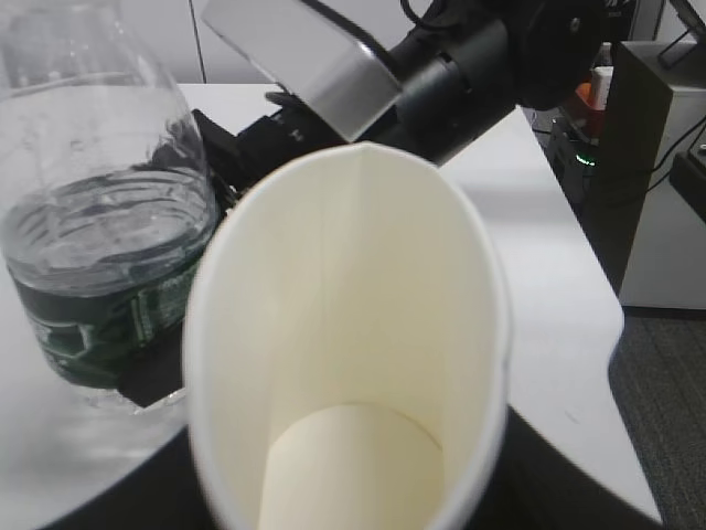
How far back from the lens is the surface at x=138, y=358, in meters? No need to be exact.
It's roughly 0.19 meters from the lens.

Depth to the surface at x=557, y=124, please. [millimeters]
Maybe 2098 millimeters.

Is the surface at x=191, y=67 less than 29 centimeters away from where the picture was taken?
No

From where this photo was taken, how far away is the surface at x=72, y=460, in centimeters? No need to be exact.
Around 23 centimeters.

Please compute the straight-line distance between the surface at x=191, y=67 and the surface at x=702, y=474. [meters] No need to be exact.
~1.11 meters

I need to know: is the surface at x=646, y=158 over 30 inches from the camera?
Yes

